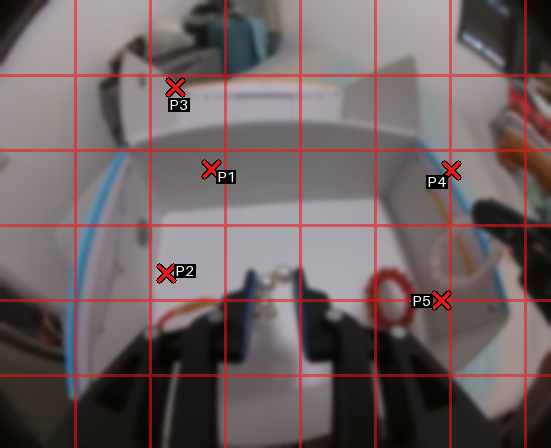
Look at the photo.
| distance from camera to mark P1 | 22cm. |
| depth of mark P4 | 39cm. |
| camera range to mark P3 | 31cm. |
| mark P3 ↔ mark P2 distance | 34cm. |
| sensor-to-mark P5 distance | 18cm. |
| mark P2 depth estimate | 22cm. |
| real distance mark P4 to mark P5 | 41cm. |
